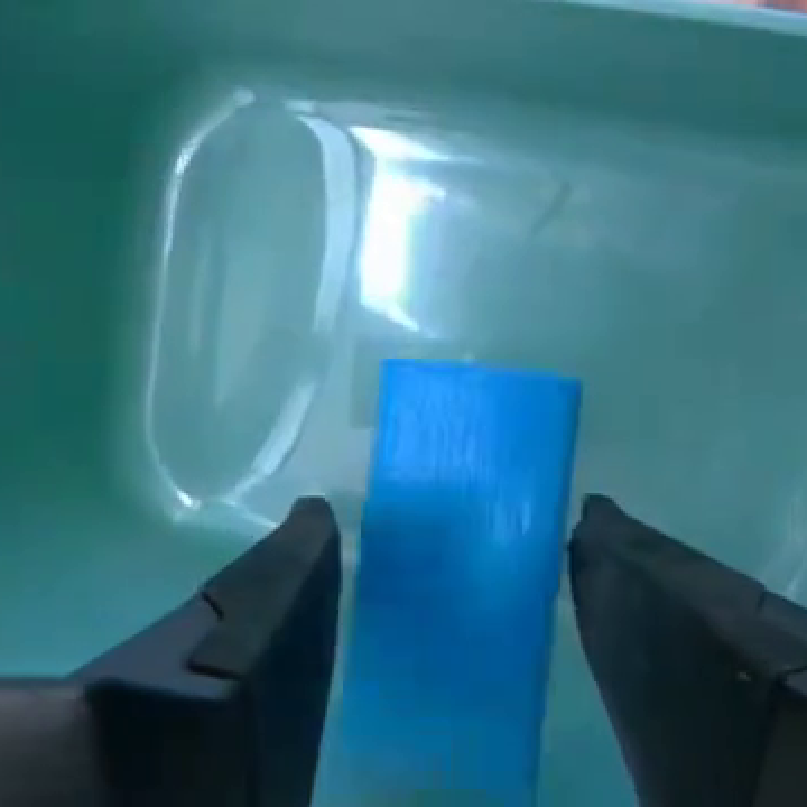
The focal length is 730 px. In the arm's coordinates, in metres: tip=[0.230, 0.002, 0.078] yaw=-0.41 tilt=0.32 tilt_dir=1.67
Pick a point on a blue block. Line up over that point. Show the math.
Blue block: at (465, 507)
Going straight down, the gripper lands at: (452, 537)
Offset right in the image ≈ 0.003 m
Offset up in the image ≈ 0.007 m
Image right, in the arm's axes = (cos(yaw), sin(yaw)) = (cos(-0.41), sin(-0.41)) = (0.917, -0.399)
Image up, in the arm's axes = (-sin(yaw), cos(yaw)) = (0.399, 0.917)
Move = offset right · image right + offset up · image up = 0.003 · (0.917, -0.399) + 0.007 · (0.399, 0.917) = (0.006, 0.005) m
Goal = tip + move = (0.230, 0.002) + (0.006, 0.005) = (0.236, 0.007) m
Distance to move = √(0.006² + 0.005²) = 0.008 m
Lined up before the move (within 0.02 m)? 0.008 < 0.02, so yes
